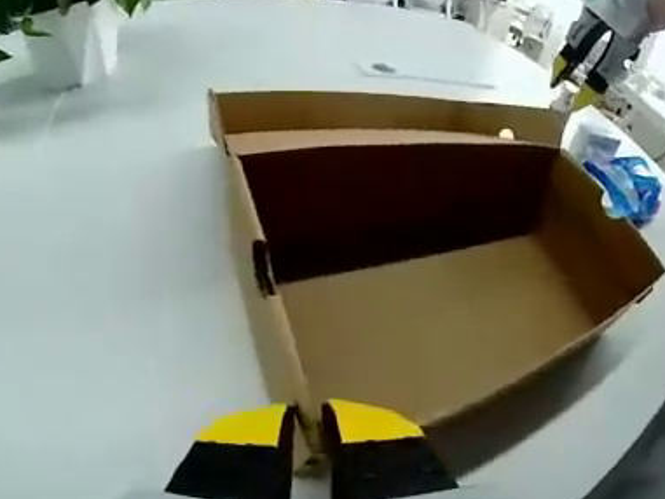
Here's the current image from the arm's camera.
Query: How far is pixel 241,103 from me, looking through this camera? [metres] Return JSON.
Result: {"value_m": 0.313}
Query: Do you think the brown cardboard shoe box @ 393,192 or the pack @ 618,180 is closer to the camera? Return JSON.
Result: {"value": "brown cardboard shoe box"}
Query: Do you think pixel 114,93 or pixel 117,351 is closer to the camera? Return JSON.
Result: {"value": "pixel 117,351"}
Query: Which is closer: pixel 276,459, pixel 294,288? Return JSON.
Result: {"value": "pixel 276,459"}
